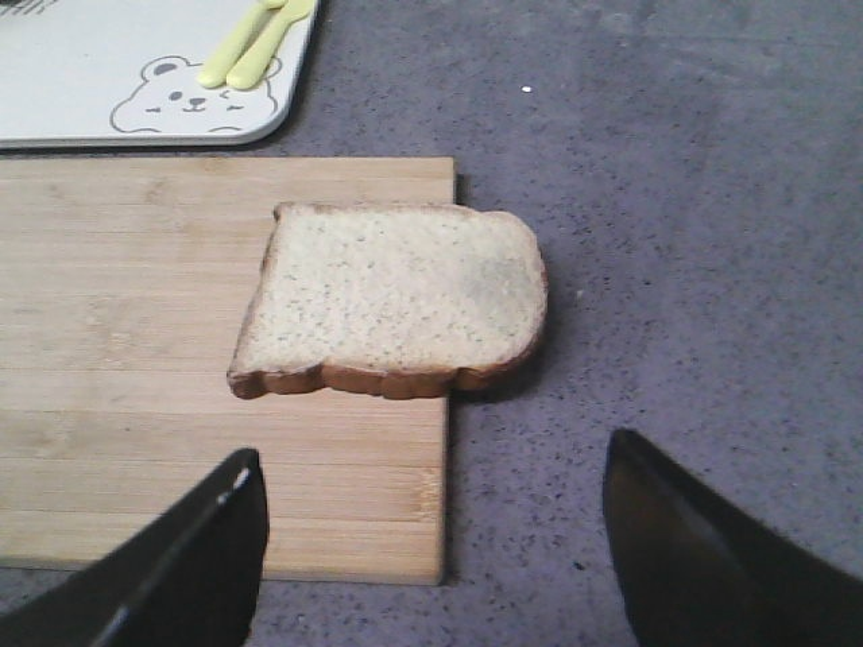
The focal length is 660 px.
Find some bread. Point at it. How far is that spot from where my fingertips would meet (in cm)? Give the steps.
Where the fingertips would meet: pixel (444, 490), depth ≈ 11.7 cm
Bread: pixel (397, 302), depth ≈ 30.6 cm
Forward = object depth - fingertip depth = 30.6 - 11.7 = 18.9 cm
Right of the fingertips ≈ -1.7 cm
Down from the fingertips ≈ -3.4 cm
Total distance = √(forward² + right² + down²) = √(18.9² + (-1.7)² + (-3.4)²) = 19.3 cm
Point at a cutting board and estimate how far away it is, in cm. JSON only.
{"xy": [130, 256], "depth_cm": 35.9}
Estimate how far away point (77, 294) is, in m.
0.344
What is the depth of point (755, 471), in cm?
27.9
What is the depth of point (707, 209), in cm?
37.6
